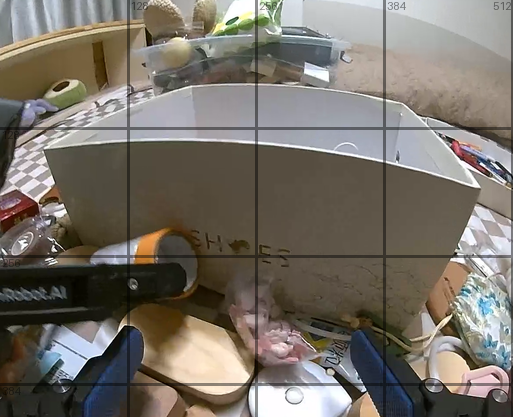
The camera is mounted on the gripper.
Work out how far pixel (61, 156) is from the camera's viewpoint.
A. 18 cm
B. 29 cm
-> A. 18 cm
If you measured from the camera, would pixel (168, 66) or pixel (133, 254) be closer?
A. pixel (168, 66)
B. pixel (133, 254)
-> B. pixel (133, 254)
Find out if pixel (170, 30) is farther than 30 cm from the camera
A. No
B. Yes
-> B. Yes
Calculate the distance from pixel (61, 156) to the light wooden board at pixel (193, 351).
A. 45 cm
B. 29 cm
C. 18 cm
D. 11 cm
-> C. 18 cm
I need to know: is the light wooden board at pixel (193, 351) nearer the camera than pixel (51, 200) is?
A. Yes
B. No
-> A. Yes
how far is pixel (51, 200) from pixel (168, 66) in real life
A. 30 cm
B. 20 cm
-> A. 30 cm
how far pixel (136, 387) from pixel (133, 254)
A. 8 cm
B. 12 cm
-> A. 8 cm
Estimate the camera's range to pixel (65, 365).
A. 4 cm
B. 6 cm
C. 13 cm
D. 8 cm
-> C. 13 cm
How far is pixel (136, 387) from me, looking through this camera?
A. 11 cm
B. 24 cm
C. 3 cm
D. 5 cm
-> A. 11 cm
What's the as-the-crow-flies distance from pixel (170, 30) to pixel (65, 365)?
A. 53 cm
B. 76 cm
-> A. 53 cm
